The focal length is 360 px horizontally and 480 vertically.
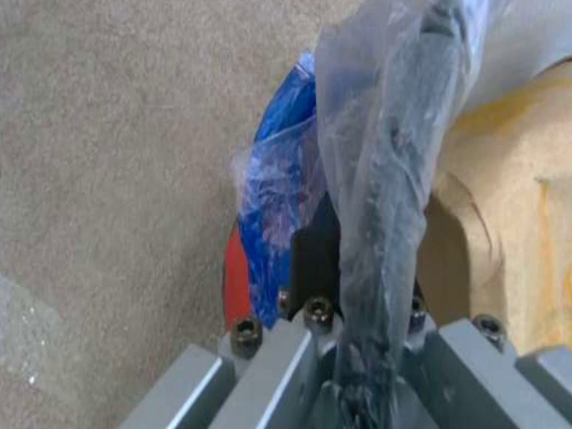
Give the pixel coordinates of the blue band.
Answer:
(286, 156)

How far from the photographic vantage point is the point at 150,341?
1.130ft

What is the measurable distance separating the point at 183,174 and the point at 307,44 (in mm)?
213

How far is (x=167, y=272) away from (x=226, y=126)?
13.4cm

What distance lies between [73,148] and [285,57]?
0.24 meters

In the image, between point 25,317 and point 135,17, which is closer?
point 25,317

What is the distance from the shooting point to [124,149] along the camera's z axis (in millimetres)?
349

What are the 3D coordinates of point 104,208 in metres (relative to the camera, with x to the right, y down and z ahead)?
(-0.164, -0.004, 0.336)

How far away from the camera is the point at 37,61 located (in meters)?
0.32

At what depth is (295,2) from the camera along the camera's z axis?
18.45 inches

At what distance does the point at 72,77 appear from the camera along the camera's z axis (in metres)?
0.33

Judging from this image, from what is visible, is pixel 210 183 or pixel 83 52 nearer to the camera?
pixel 83 52

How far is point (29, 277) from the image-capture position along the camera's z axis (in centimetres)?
30.2

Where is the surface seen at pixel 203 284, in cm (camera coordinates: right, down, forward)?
(-8.4, 5.4, 37.8)

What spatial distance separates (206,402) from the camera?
0.243 feet

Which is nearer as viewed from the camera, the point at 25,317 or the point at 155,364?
the point at 25,317

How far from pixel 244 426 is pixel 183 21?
381mm

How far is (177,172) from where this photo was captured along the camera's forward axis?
1.227 feet
